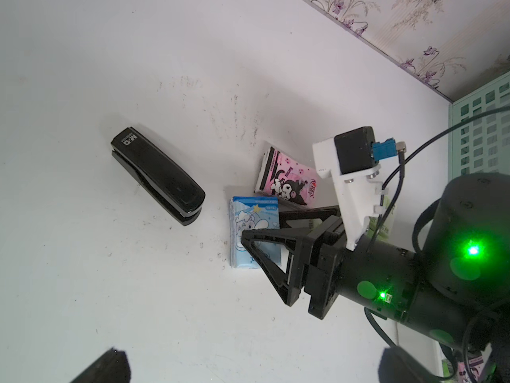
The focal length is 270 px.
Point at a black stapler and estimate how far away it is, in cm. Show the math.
Location: (158, 176)
Endpoints: (118, 134), (199, 214)
Span in the image = sqrt((199 - 118)**2 + (214 - 134)**2) = 114 px
Actual span ~ 10.5 cm
Depth = focal length * actual span / span in the image = 270 * 10.5 / 114 = 24.9 cm
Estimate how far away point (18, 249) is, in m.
0.235
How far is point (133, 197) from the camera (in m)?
0.279
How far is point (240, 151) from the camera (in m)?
0.339
